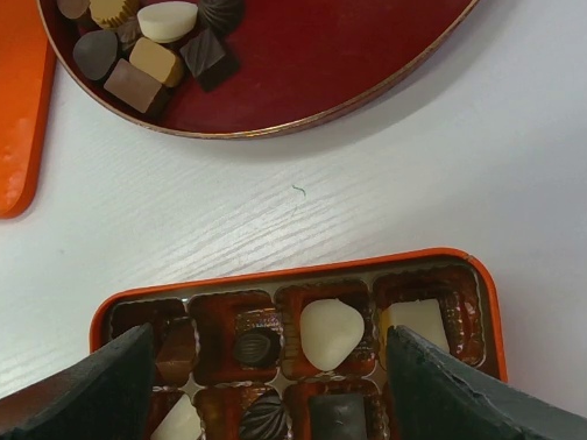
Compared with the jaws, the red plate at (x=325, y=50) is off to the right.
Measured from the camera, the red plate at (x=325, y=50) is 0.282m away.
